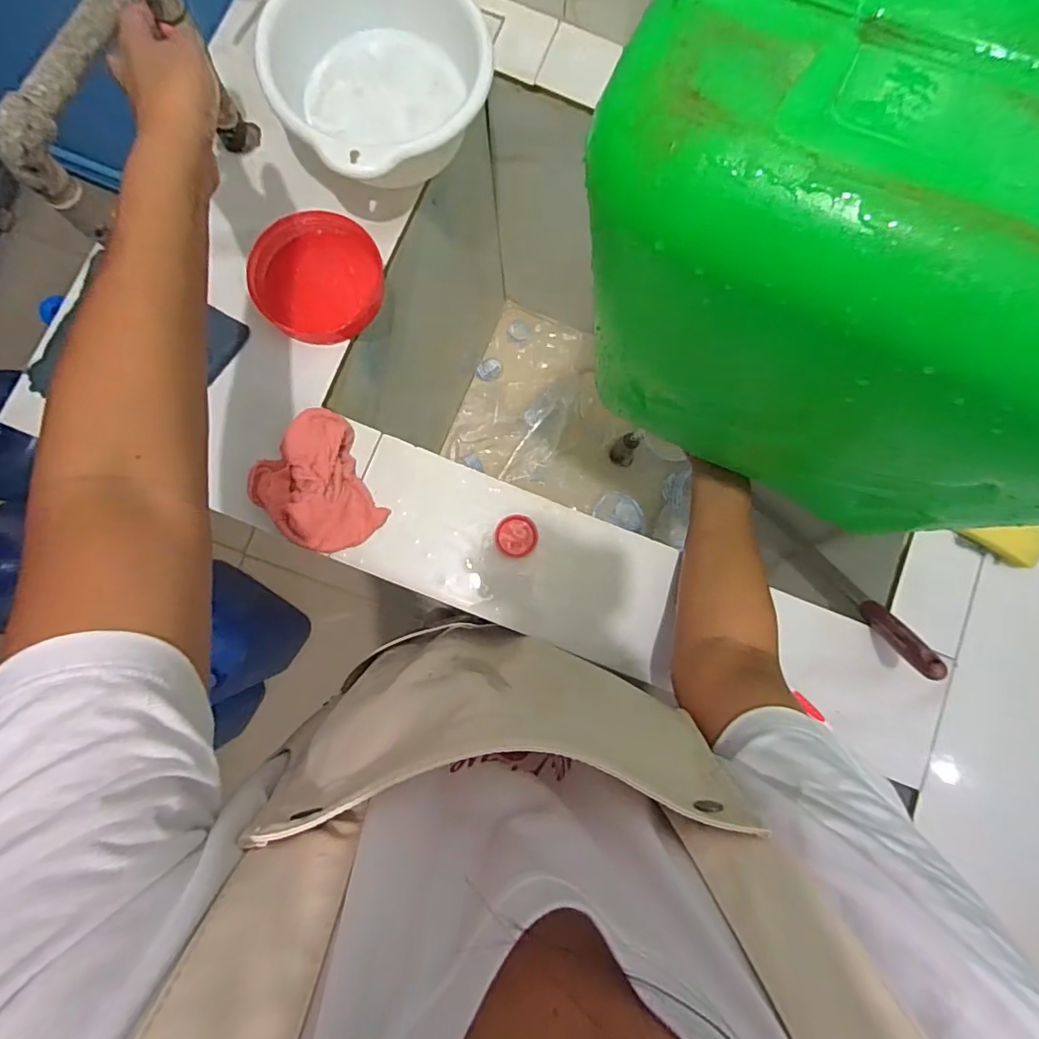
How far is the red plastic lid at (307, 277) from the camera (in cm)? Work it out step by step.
Edges: (246, 277), (384, 277)
Actual size ≈ 13.3 cm
Size in the image = 384 - 246 = 138 px
Focal length ≈ 510 px
Depth = focal length · actual size / size in the image = 510 · 13.3 / 138 = 49.2 cm
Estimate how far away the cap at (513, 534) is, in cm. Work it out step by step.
Edges: (516, 514), (516, 559)
Actual size ≈ 4.3 cm
Size in the image = 559 - 514 = 45 px
Depth = focal length · actual size / size in the image = 510 · 4.3 / 45 = 48.7 cm
